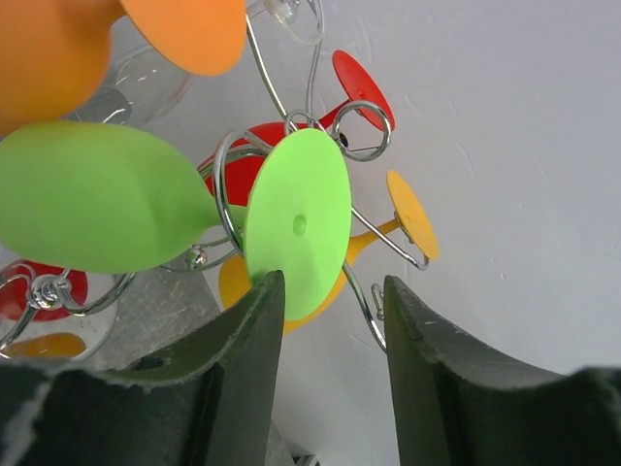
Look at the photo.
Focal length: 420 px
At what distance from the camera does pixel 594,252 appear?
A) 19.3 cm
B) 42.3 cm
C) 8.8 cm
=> B)
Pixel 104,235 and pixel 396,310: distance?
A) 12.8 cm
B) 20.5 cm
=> A)
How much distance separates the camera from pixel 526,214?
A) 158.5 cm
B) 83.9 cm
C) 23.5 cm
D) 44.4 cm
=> D)
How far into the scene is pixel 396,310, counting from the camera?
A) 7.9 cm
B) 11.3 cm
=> B)
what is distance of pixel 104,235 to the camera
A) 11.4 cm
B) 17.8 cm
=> B)
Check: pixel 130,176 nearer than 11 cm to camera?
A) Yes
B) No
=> B)
